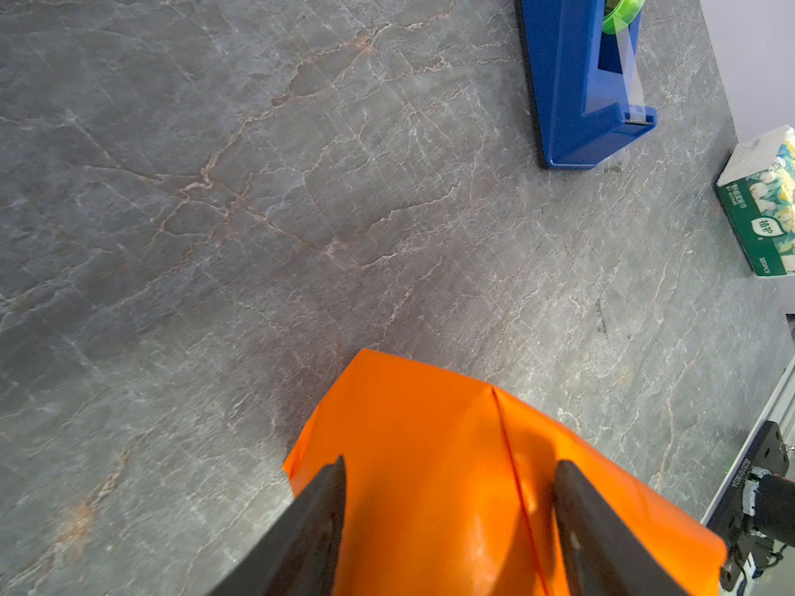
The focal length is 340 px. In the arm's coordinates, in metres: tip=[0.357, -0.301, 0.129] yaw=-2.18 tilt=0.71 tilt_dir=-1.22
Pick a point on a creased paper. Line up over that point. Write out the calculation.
Creased paper: at (423, 422)
Spot straight below the gripper: (438, 487)
Offset right in the image ≈ -0.003 m
Offset up in the image ≈ 0.016 m
Image right, in the arm's axes = (cos(yaw), sin(yaw)) = (cos(-2.18), sin(-2.18)) = (-0.572, -0.820)
Image up, in the arm's axes = (-sin(yaw), cos(yaw)) = (0.820, -0.572)
Move = offset right × image right + offset up × image up = -0.003 × (-0.572, -0.820) + 0.016 × (0.820, -0.572) = (0.015, -0.007) m
Target = tip + move = (0.357, -0.301) + (0.015, -0.007) = (0.372, -0.308) m
Distance to move = √(0.015² + (-0.007)²) = 0.017 m
Lined up before moving (within 0.02 m)? 0.017 < 0.02, so yes
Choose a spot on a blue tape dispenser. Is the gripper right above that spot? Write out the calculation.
Blue tape dispenser: at (583, 87)
Spot straight below the gripper: (438, 487)
Offset right in the image ≈ 0.146 m
Offset up in the image ≈ 0.198 m
Image right, in the arm's axes = (cos(yaw), sin(yaw)) = (cos(-2.18), sin(-2.18)) = (-0.572, -0.820)
Image up, in the arm's axes = (-sin(yaw), cos(yaw)) = (0.820, -0.572)
Move = offset right × image right + offset up × image up = 0.146 × (-0.572, -0.820) + 0.198 × (0.820, -0.572) = (0.079, -0.233) m
Target = tip + move = (0.357, -0.301) + (0.079, -0.233) = (0.436, -0.534) m
Distance to move = √(0.079² + (-0.233)²) = 0.246 m
Lined up (within 0.02 m)? 0.246 ≥ 0.02, so no
